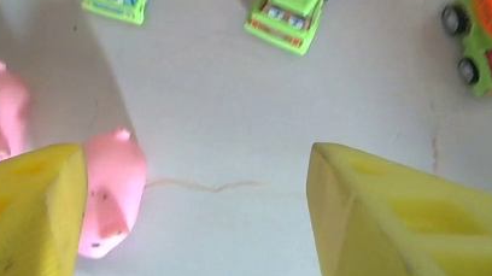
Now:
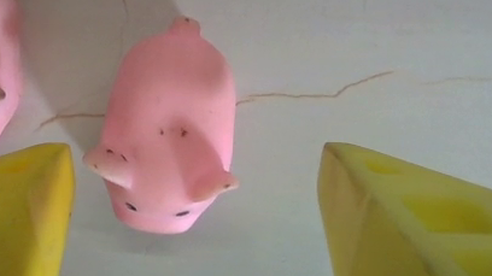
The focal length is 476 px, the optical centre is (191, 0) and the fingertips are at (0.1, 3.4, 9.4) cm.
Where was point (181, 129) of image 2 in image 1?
[104, 194]
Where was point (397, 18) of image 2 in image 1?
[267, 146]
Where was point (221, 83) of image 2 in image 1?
[136, 170]
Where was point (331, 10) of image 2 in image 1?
[225, 133]
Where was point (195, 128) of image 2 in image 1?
[113, 195]
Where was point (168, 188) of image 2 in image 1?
[88, 228]
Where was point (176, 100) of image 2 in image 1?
[105, 176]
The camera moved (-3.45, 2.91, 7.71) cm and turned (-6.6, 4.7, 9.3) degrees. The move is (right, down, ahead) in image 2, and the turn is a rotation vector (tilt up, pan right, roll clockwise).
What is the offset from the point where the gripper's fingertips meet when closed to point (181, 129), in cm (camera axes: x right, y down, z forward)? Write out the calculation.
Match in image 1: (104, 194)
Lens distortion: small
Corrected for the turn = (104, 194) rotated by (6.6, -4.7, -9.3) degrees = (95, 149)
Shift in x = 95 - 181 = -86 px
Pixels from centre = 95 - 191 = -96 px
Depth = (focal length × move right - pixels from centre × move ahead) / shift = (476 × (-3.45) - (-96) × 7.71) / (-86) = (-1642.2 - (-740.16)) / (-86) = -902.04 / (-86) = 10.5 cm
Right of the camera = (x - centre x) × depth / focal length = (181 - 191) × 10.5 / 476 = -0.2 cm
Down from the camera = (y - centre y) × depth / focal length = (129 - 0) × 10.5 / 476 = 2.8 cm
Offset = (right, down, depth) - fingertips = (-0.2, 2.8, 10.5) - (0.1, 3.4, 9.4) = (-0.3, -0.6, 1.1) cm
If I closed now, would that point be between the fingertips? maybe
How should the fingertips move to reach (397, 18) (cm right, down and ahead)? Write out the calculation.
Match in image 1: (267, 146)
Lens distortion: small
Corrected for the turn = (267, 146) rotated by (6.6, -4.7, -9.3) degrees = (243, 76)
Shift in x = 243 - 397 = -154 px
Pixels from centre = 243 - 191 = 52 px
Depth = (focal length × move right - pixels from centre × move ahead) / shift = (476 × (-3.45) - 52 × 7.71) / (-154) = (-1642.2 - 400.92) / (-154) = -2043.12 / (-154) = 13.3 cm
Right of the camera = (x - centre x) × depth / focal length = (397 - 191) × 13.3 / 476 = 5.8 cm
Down from the camera = (y - centre y) × depth / focal length = (18 - 0) × 13.3 / 476 = 0.5 cm
Offset = (right, down, depth) - fingertips = (5.8, 0.5, 13.3) - (0.1, 3.4, 9.4) = (5.7, -2.9, 3.9) cm
If I closed now, would that point be between the fingertips? no
